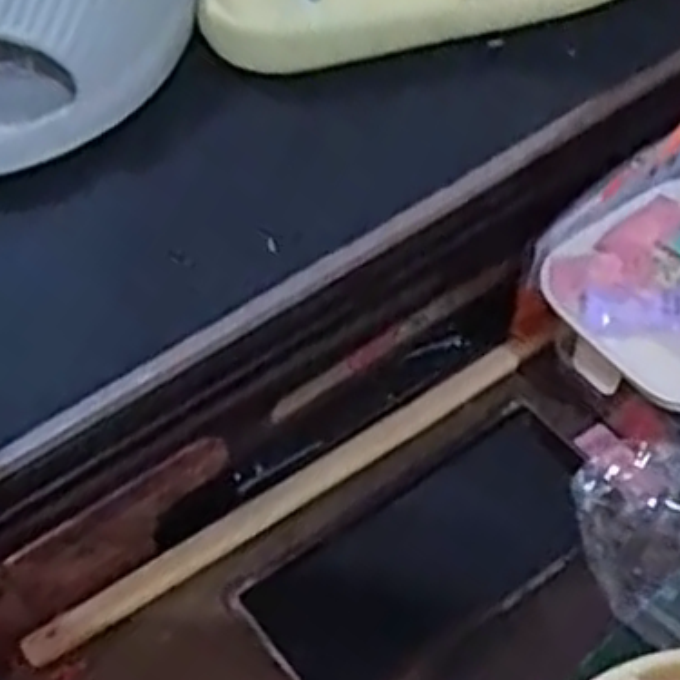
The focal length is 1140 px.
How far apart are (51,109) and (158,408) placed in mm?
148

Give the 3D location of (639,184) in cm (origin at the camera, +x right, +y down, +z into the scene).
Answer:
(14.4, -7.5, 54.5)

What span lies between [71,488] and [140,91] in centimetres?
18.4

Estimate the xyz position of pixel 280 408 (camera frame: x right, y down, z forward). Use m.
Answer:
(-0.026, 0.031, 0.505)

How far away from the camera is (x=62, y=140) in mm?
504

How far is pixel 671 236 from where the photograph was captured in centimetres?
51.6

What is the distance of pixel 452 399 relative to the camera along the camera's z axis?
553mm

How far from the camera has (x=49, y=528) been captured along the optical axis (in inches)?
17.98

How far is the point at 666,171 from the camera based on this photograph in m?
0.552

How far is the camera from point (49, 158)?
507mm

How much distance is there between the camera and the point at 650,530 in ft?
1.494

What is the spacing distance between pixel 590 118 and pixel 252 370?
0.197m

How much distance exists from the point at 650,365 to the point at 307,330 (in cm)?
14.7

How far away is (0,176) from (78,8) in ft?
0.264

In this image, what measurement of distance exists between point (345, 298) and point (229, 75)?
0.400ft

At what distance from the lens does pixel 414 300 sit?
0.516 metres

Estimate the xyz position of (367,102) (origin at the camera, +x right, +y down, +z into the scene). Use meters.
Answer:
(0.014, -0.112, 0.553)

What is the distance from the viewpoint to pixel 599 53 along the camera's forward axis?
567mm
